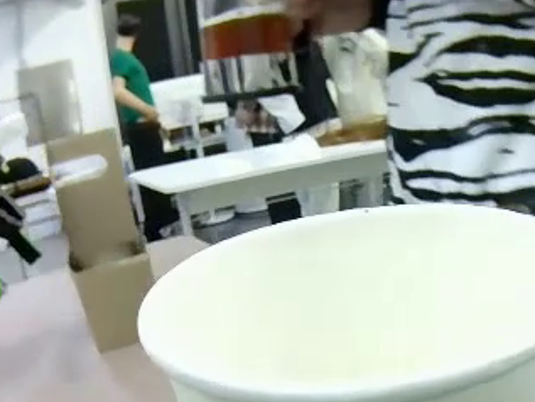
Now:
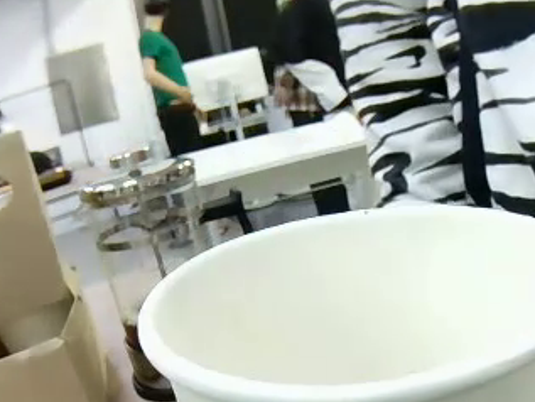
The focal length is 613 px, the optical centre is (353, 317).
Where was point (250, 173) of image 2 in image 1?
[216, 184]
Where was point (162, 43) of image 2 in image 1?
[132, 62]
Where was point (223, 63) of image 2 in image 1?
[186, 84]
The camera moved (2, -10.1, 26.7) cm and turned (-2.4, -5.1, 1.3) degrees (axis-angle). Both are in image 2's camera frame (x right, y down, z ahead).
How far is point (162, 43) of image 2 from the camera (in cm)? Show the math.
In image 1: (132, 62)
Lens distortion: too large to triangulate
Depth by eye ≈ 372.2 cm
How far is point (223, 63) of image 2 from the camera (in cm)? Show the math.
In image 1: (186, 84)
Lens distortion: too large to triangulate
Depth by eye ≈ 460.0 cm
